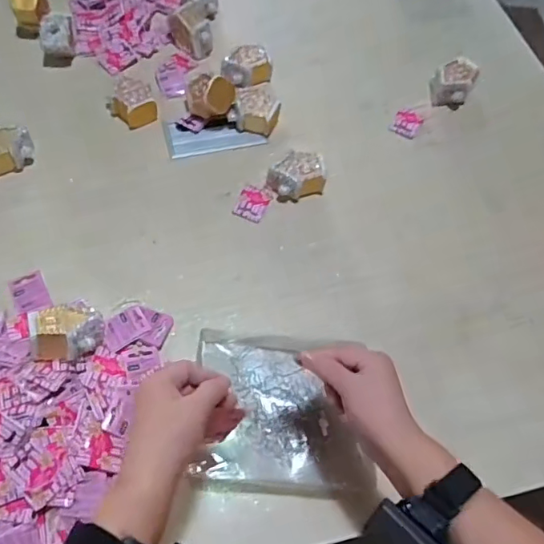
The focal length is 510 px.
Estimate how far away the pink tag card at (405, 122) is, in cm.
85.6
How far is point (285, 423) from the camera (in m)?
0.624
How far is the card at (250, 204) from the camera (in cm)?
77.3
